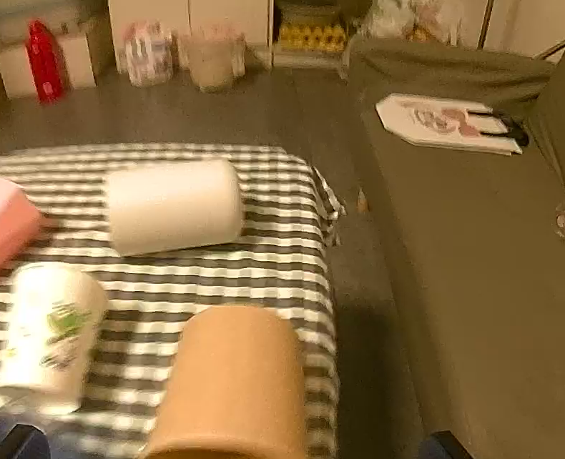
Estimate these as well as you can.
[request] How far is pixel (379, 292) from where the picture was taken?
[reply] Approximately 102.1 cm
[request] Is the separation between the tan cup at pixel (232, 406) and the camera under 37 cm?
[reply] Yes
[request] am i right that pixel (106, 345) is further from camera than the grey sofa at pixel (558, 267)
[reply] No
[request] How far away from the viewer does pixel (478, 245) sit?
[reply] Approximately 69.7 cm
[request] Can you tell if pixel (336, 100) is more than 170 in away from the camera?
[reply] No
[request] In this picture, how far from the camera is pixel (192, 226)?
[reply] Approximately 32.7 cm
